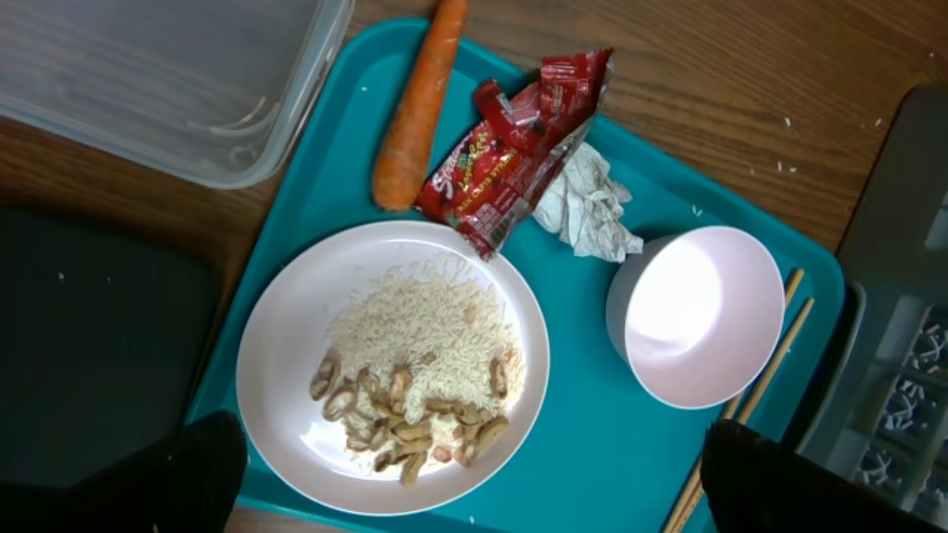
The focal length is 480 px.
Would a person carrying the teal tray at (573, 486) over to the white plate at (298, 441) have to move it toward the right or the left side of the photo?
Left
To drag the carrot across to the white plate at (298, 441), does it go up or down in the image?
Down
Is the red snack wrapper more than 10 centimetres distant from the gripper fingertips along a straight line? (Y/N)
Y
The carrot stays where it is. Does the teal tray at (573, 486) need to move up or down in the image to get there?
Up
